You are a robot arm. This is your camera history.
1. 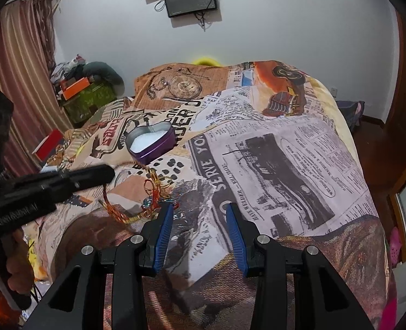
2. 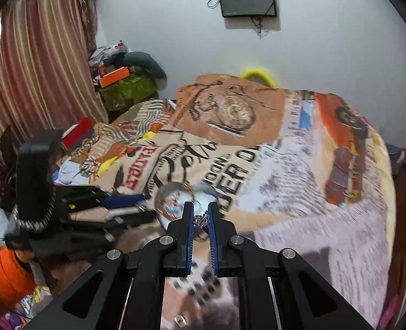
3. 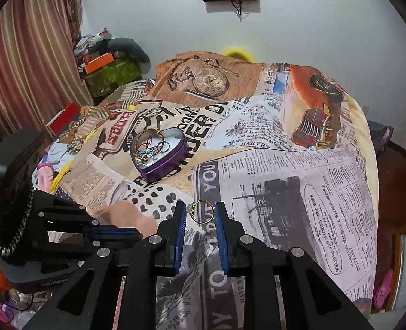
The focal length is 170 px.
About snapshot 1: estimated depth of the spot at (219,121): 13 in.
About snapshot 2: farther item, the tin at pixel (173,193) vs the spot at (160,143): The spot at (160,143).
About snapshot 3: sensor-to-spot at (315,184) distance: 8 in.
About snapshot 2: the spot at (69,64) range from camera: 42 in.
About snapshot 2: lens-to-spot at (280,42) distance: 34 in.
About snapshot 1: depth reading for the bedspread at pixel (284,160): 9 in.
